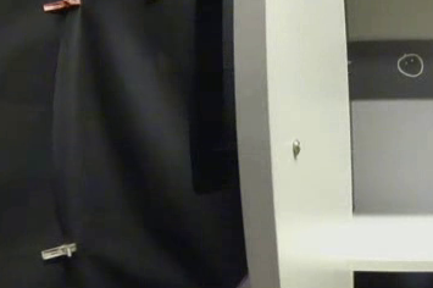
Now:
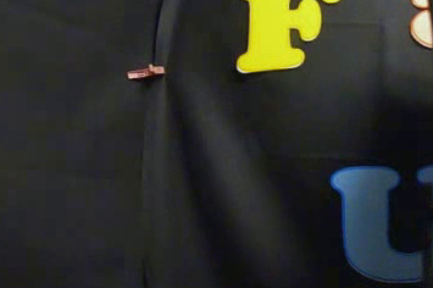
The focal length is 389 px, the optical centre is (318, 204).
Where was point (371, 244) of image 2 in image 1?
hidden
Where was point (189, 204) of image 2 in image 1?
[100, 128]
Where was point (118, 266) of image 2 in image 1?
[29, 193]
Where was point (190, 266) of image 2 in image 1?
[102, 192]
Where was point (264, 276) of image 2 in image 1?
[175, 198]
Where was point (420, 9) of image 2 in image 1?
out of view
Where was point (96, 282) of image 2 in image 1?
[6, 208]
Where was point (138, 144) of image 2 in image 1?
[51, 72]
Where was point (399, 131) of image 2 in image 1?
hidden
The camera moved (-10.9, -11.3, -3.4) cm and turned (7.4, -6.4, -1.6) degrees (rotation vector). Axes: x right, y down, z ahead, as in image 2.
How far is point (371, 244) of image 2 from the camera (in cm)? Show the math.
Same point in image 1: hidden, so can't triangulate
Depth by eye ≈ 94.7 cm
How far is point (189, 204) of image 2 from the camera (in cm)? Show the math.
Same point in image 1: (100, 128)
Lens distortion: too large to triangulate
Depth by eye ≈ 95.2 cm
